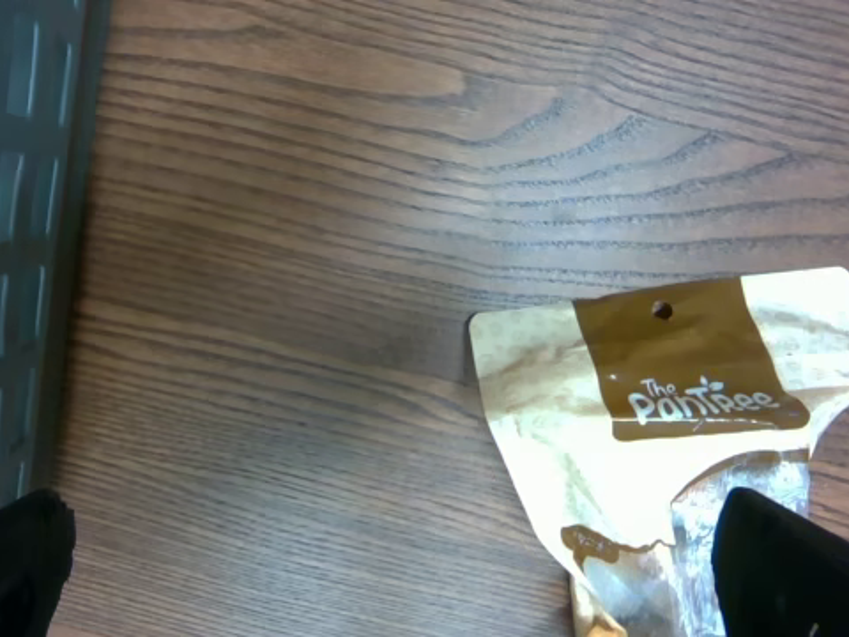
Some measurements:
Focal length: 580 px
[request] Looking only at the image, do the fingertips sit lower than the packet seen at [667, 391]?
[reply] Yes.
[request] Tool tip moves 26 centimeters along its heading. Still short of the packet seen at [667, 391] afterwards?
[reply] No
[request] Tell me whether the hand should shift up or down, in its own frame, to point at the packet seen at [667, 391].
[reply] Move the gripper down.
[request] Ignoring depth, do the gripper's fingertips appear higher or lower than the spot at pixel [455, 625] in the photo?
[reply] In the photo, the gripper's fingertips appear higher than the spot at pixel [455, 625].
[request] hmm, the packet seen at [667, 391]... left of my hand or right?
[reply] That's right.
